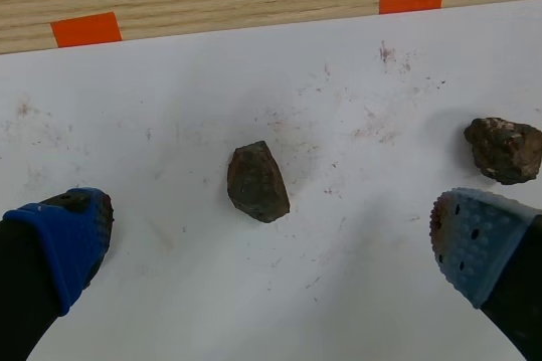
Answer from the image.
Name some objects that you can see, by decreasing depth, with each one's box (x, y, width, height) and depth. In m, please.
dark brown rock: [227, 141, 63, 82]; 0.126 m
orange tape piece: [50, 12, 72, 35]; 0.124 m

